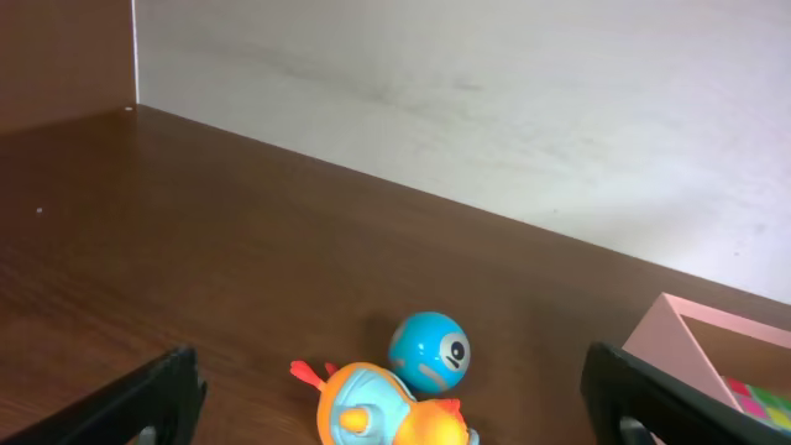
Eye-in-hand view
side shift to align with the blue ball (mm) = 23 right
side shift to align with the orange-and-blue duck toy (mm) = 13 left
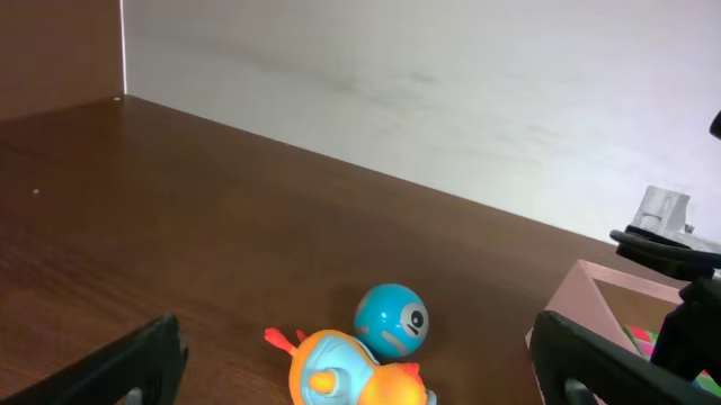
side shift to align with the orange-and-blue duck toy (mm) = 13 left
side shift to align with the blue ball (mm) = 22 right
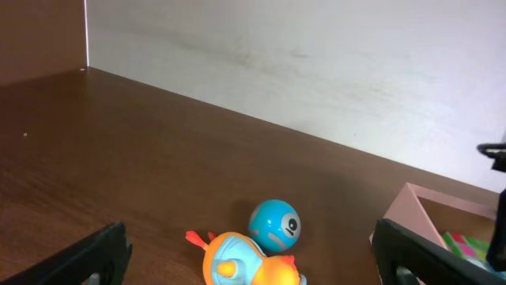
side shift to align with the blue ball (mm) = 22 right
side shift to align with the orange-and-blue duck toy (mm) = 13 left
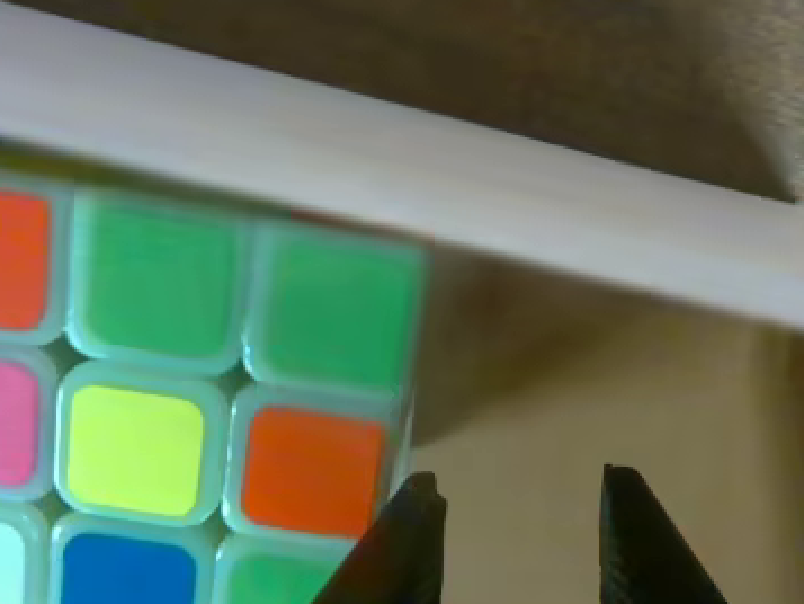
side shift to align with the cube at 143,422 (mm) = 49 left
